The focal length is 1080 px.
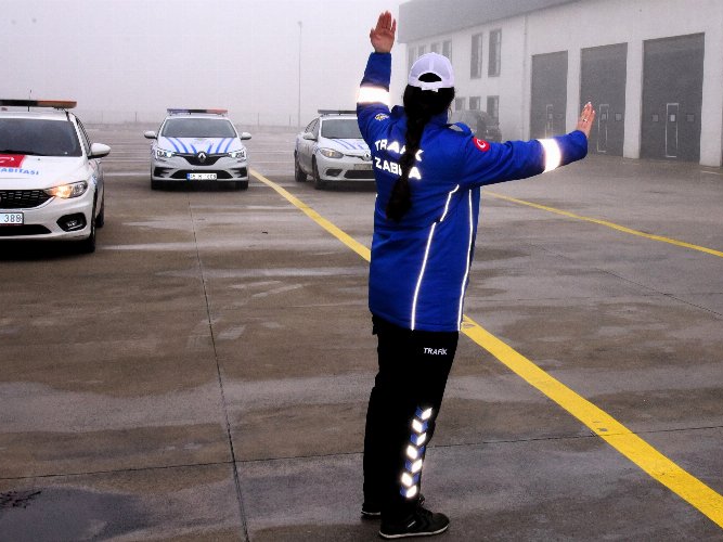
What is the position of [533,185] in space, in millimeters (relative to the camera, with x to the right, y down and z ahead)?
(3682, -1818, 23025)

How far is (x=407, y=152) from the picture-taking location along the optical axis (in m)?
3.83

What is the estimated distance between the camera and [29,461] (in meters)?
4.87

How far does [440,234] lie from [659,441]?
197 centimetres

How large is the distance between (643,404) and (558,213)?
11074mm

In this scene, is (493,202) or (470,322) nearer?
(470,322)

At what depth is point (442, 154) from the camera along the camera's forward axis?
381 centimetres

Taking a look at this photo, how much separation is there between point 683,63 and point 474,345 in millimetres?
29047

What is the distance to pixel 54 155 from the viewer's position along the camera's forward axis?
11.9 metres

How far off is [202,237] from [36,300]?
4.35m

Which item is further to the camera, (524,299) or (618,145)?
(618,145)

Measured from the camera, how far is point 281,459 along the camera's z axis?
492cm

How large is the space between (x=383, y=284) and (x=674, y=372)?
3182 mm

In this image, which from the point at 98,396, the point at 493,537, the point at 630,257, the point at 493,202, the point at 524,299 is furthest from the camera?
the point at 493,202

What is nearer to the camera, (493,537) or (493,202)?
(493,537)

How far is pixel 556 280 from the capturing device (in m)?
10.1

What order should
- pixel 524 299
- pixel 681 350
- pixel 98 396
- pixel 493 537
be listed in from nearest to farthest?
1. pixel 493 537
2. pixel 98 396
3. pixel 681 350
4. pixel 524 299

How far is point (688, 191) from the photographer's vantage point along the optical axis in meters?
21.5

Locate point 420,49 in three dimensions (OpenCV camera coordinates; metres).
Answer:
(3.59, -13.58, 65.93)

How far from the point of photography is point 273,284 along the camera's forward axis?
32.0 feet

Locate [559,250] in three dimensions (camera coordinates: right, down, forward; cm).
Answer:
(223, -23, 1213)

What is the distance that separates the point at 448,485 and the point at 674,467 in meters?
1.05

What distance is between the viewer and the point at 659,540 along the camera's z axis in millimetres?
3995
